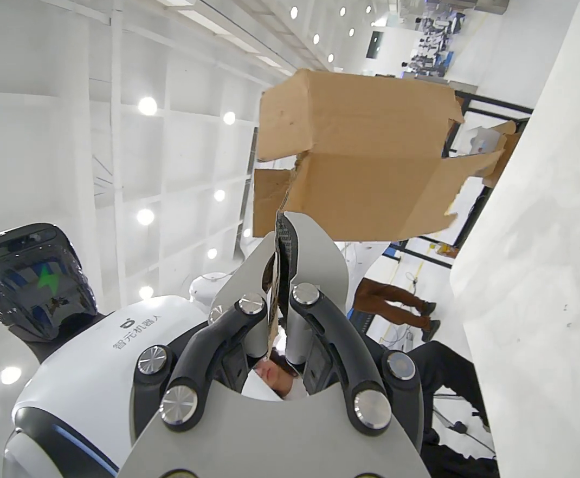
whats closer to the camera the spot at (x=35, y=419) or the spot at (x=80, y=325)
Pretty sure it's the spot at (x=35, y=419).
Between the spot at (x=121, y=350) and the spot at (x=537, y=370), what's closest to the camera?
The spot at (x=537, y=370) sits closer.
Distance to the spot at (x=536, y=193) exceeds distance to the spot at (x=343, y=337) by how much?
289 millimetres farther.
